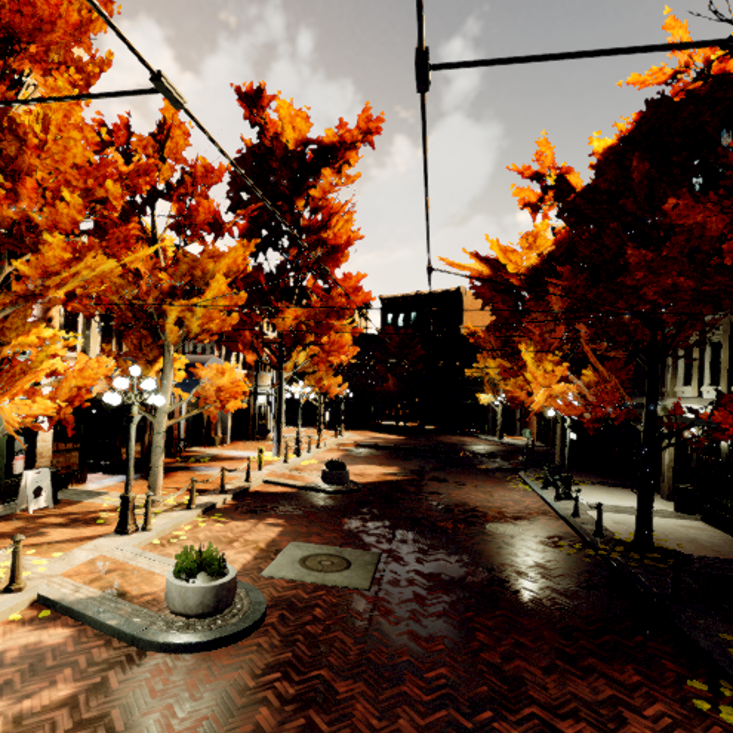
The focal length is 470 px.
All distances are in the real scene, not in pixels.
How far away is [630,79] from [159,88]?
30.2ft

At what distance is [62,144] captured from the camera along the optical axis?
6.81 meters

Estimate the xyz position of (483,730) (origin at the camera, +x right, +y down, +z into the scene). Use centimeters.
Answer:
(124, 391, 503)

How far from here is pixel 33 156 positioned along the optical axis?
20.4 ft

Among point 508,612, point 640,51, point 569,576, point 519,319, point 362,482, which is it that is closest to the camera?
point 640,51

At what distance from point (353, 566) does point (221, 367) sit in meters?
6.00

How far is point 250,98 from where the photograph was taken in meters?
20.1

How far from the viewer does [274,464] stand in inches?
796

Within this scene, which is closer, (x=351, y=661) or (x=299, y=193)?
(x=351, y=661)

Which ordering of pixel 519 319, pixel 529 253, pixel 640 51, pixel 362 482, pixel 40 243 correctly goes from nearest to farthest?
pixel 640 51, pixel 40 243, pixel 362 482, pixel 519 319, pixel 529 253

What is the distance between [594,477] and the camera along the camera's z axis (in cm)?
2214

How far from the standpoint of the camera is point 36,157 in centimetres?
650

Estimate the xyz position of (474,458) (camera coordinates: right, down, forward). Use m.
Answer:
(6.04, 5.29, 27.30)

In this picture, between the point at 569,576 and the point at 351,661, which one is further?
the point at 569,576

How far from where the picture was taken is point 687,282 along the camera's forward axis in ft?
24.9

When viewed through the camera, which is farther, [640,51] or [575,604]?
[575,604]

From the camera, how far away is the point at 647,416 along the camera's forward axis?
1158cm

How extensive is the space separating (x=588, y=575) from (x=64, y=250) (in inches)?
444

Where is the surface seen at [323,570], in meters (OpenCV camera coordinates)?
(-0.87, 4.00, 9.05)

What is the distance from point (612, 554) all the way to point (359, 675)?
754 cm

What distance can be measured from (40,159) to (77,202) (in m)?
1.04

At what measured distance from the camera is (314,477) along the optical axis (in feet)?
58.3

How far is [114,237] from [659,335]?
13237 mm
